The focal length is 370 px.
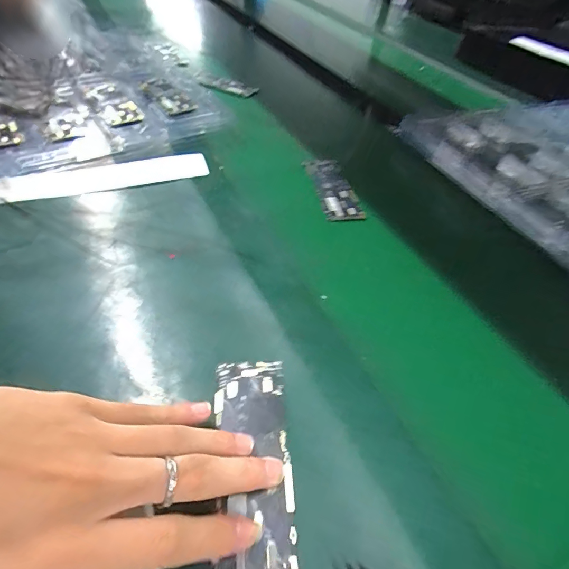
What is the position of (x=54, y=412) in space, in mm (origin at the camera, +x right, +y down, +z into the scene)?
(-104, 58, 178)

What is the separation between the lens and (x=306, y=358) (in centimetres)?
28.2

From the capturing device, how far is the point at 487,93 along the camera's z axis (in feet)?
2.492

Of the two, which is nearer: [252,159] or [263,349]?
[263,349]

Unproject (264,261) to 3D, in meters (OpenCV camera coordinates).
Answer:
(-0.017, -0.022, 0.340)

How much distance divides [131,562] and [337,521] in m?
0.105

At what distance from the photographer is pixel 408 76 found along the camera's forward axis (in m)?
0.835

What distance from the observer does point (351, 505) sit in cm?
21.5

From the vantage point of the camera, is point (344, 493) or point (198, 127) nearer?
point (344, 493)

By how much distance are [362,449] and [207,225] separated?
241 millimetres

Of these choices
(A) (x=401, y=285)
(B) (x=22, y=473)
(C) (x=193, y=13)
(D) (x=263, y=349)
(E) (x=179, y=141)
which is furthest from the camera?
(C) (x=193, y=13)

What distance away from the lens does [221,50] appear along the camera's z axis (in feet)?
2.940

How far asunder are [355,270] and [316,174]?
0.171 m

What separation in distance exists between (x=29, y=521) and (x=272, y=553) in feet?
0.381

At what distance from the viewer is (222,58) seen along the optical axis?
0.902 metres

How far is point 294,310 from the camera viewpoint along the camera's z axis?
312 millimetres

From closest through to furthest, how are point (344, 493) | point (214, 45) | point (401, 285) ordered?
point (344, 493), point (401, 285), point (214, 45)

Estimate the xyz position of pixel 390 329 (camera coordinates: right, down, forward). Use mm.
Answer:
(90, 37, 310)

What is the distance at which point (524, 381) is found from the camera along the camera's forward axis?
0.903 feet

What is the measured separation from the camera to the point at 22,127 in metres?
0.446

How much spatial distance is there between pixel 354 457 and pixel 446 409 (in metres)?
0.082

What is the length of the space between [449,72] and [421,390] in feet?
2.783
